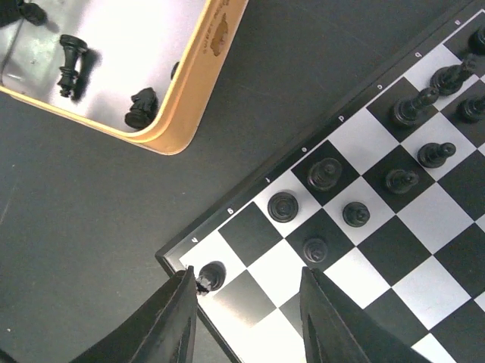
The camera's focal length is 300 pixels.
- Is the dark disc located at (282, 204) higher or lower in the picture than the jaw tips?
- The dark disc located at (282, 204) is higher in the picture.
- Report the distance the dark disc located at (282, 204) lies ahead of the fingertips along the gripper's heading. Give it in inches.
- Looks like 3.5 inches.
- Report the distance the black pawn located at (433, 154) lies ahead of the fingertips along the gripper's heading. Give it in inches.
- Looks like 3.7 inches.
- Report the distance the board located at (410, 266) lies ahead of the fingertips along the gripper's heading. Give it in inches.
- Looks like 2.7 inches.
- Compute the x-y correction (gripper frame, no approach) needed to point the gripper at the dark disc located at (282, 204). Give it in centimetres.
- Shift 2.2 centimetres to the right and 2.1 centimetres down.
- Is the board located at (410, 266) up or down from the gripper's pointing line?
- For pointing at the board located at (410, 266), the required vertical shift in the gripper's frame is down.
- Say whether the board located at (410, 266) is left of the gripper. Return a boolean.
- False
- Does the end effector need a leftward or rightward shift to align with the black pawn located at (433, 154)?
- The answer is right.
